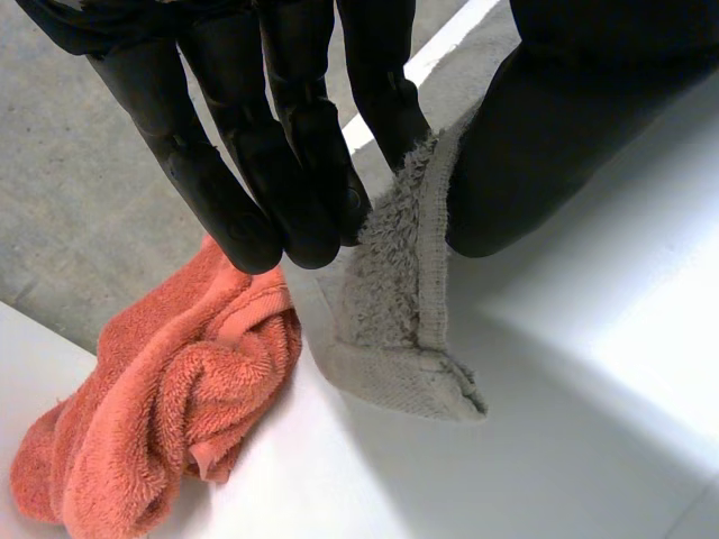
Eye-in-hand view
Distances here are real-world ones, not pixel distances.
As the crow flies, the spot at (x=133, y=264) to the spot at (x=662, y=429) is 55.8 centimeters.
The estimated depth of the spot at (x=133, y=264) from the camera is 54.3 centimeters.
Along the depth axis, the spot at (x=363, y=509) lies beyond the spot at (x=572, y=451) by 3.6 centimeters.
Seen from the camera, of the spot at (x=25, y=83) and the spot at (x=662, y=429) the further one is the spot at (x=25, y=83).
The camera is separated from the spot at (x=214, y=307) by 26.9 centimeters.
The distance between the lens and the spot at (x=333, y=476) is 19.8 centimeters.
Measured point to point, the spot at (x=214, y=307) and the spot at (x=572, y=451) are 20.7 centimeters apart.
From the spot at (x=25, y=83) to the spot at (x=333, y=476) it is 50.7 centimeters.
